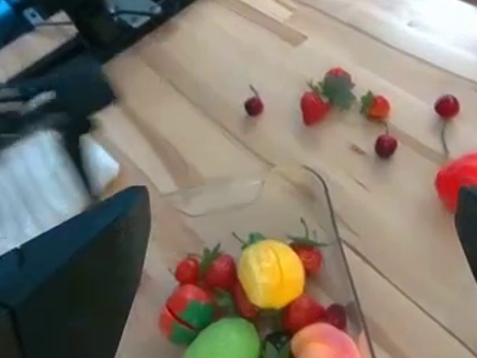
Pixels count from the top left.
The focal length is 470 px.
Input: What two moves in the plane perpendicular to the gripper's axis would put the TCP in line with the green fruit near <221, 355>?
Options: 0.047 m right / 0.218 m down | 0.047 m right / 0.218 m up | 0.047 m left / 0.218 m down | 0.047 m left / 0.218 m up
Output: 0.047 m left / 0.218 m down
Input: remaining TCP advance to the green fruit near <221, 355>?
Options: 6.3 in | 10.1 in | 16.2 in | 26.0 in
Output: 6.3 in
